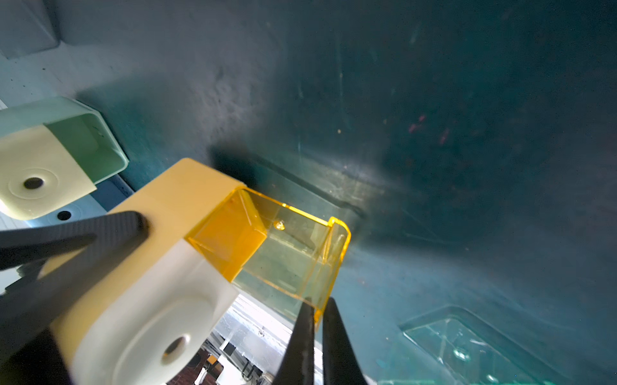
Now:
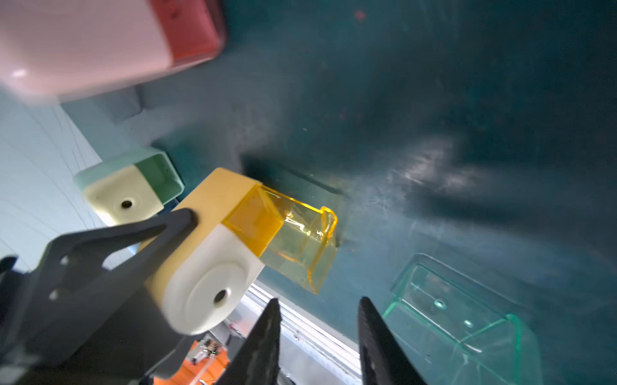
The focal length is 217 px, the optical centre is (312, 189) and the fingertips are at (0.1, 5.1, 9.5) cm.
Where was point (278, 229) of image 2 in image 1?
[261, 244]
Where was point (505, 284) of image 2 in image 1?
[562, 359]
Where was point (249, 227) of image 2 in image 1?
[223, 244]
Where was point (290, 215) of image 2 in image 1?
[280, 226]
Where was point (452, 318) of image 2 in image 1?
[474, 370]
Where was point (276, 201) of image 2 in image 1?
[262, 208]
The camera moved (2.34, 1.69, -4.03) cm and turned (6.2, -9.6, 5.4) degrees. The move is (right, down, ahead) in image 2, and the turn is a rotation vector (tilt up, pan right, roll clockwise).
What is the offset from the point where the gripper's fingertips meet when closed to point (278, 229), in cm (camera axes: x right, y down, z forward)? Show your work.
Match in image 1: (261, 244)
Lens distortion: small
Without the rotation = (261, 244) rotated by (-6.2, 9.6, -5.4) degrees = (304, 271)
Disparity in y = 271 - 229 = 42 px
Pixels from centre = 271 - 189 = 82 px
Depth = (focal length * move down - pixels from centre * move ahead) / disparity = (217 * 1.69 - 82 * (-4.03)) / 42 = (366.73 - (-330.46)) / 42 = 697.19 / 42 = 16.6 cm
Right of the camera ≈ -2.6 cm
Down from the camera ≈ 2.9 cm
Offset = (right, down, depth) - fingertips = (-2.6, 2.9, 16.6) - (0.1, 5.1, 9.5) = (-2.7, -2.2, 7.1) cm
Between the fingers? no
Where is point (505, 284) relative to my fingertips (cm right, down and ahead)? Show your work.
Match in image 1: (562, 359)
Lens distortion: small
Without the rotation = (562, 359) rotated by (-6.2, 9.6, -5.4) degrees = (734, 422)
Disparity in x = 734 - 505 = 229 px
Pixels from centre = 734 - 312 = 422 px
Depth = (focal length * move right - pixels from centre * move ahead) / disparity = (217 * 2.34 - 422 * (-4.03)) / 229 = (507.78 - (-1700.66)) / 229 = 2208.44 / 229 = 9.6 cm
Right of the camera ≈ 8.6 cm
Down from the camera ≈ 4.0 cm
Offset = (right, down, depth) - fingertips = (8.6, 4.0, 9.6) - (0.1, 5.1, 9.5) = (8.5, -1.1, 0.1) cm
Between the fingers? no
